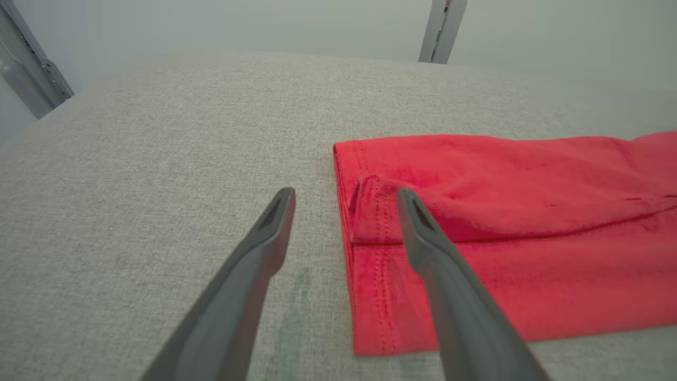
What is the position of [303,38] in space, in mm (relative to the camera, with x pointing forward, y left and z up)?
(615, 88, 343)

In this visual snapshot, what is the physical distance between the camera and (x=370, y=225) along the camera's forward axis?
0.14 metres

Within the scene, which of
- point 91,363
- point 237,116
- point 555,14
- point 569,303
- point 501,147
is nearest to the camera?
point 91,363

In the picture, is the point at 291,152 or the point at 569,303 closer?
the point at 569,303

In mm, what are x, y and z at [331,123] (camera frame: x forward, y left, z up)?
(228, 8, 51)

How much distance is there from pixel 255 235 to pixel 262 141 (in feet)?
0.47

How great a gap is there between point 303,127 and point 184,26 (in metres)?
0.60

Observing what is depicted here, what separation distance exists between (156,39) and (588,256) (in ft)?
2.81

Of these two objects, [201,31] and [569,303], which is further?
[201,31]

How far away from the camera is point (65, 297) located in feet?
0.40

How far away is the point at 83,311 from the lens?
11.9cm

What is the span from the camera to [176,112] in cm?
23.4

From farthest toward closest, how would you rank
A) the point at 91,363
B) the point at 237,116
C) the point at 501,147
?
1. the point at 237,116
2. the point at 501,147
3. the point at 91,363

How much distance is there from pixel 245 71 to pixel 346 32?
396 millimetres

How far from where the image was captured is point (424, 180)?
16.9cm

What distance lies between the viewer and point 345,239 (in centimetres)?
14.8

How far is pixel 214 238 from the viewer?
14.8 centimetres

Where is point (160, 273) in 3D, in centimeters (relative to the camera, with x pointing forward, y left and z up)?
(13.4, 9.6, -5.0)

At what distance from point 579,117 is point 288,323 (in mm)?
335

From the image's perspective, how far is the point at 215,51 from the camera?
0.35 m

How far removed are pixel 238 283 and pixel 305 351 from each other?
0.07 metres

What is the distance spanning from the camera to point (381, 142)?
186 mm

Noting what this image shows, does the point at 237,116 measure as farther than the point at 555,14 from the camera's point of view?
No
